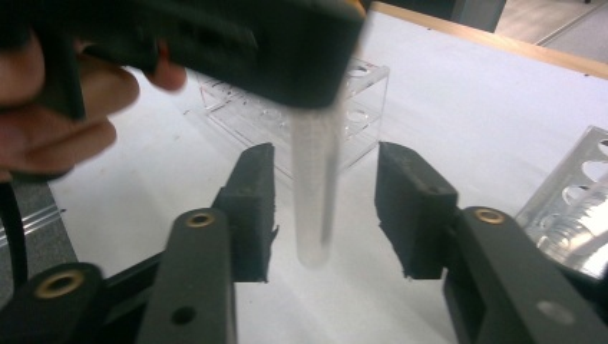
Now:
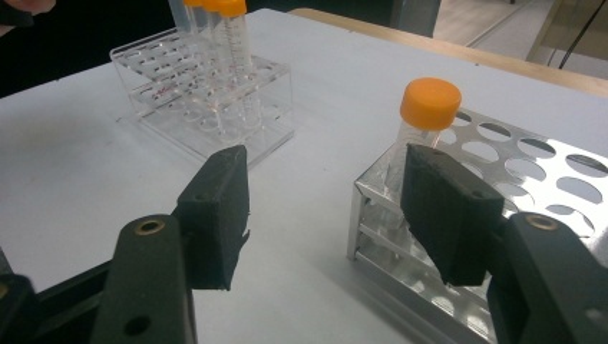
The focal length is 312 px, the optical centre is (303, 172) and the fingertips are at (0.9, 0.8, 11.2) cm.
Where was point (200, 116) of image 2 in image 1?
[278, 118]
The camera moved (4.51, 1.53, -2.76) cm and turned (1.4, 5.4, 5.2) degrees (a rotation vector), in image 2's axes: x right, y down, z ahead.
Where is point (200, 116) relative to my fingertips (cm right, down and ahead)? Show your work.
In image 1: (278, 118)
Lens distortion: small
Corrected for the turn = (278, 118) rotated by (-1.4, -5.4, -5.2) degrees = (244, 129)
Shift in x = 244 - 200 = 44 px
Pixels from centre = 244 - 303 = -59 px
Depth = (focal length · move right - pixels from centre · move ahead) / shift = (312 · 4.51 - (-59) · (-2.76)) / 44 = (1407.12 - 162.84) / 44 = 1244.28 / 44 = 28.3 cm
Right of the camera = (x - centre x) · depth / focal length = (200 - 303) · 28.3 / 312 = -9.3 cm
Down from the camera = (y - centre y) · depth / focal length = (116 - 172) · 28.3 / 312 = -5.1 cm
From the fingertips = (right, down, depth) - fingertips = (-9.3, -5.1, 28.3) - (0.9, 0.8, 11.2) = (-10.2, -5.9, 17.1) cm
Between the fingers? no
